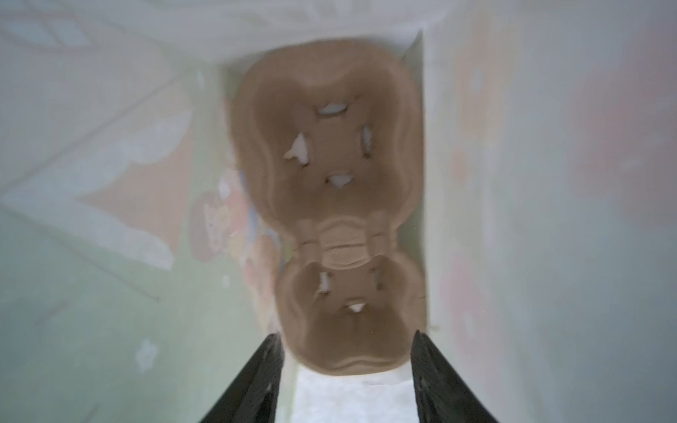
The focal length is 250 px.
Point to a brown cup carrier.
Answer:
(337,201)

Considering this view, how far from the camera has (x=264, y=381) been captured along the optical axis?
0.253ft

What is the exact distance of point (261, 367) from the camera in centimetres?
8.0

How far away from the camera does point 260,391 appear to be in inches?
2.93

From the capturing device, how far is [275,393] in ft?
0.221
